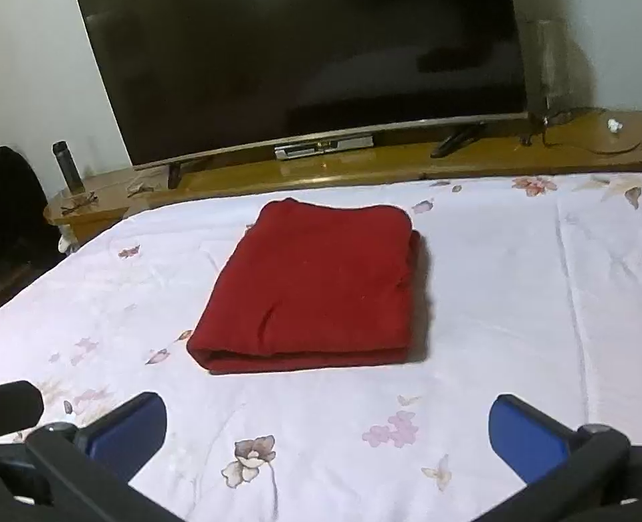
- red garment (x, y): [316, 289]
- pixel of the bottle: [65, 165]
